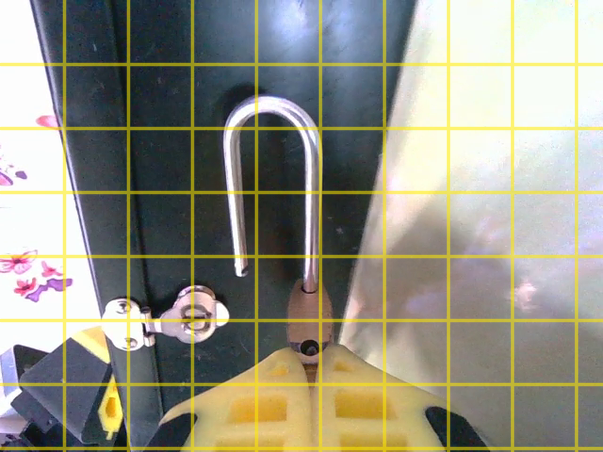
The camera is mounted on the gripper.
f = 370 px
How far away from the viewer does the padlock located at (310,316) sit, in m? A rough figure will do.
0.10 m
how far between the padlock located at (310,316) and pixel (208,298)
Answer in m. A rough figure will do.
0.04 m
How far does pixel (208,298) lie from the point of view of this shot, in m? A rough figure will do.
0.12 m
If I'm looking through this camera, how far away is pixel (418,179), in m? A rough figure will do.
0.09 m
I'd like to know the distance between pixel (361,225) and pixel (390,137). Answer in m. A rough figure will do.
0.03 m
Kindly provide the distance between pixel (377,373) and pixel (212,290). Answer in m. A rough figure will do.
0.06 m
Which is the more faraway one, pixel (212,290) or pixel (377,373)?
pixel (212,290)
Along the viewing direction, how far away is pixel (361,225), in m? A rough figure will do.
0.12 m
